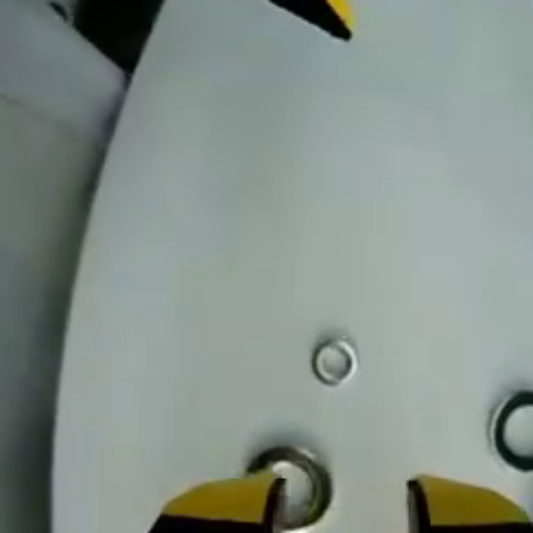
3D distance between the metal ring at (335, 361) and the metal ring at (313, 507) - 6 centimeters
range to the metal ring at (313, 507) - 17 centimeters
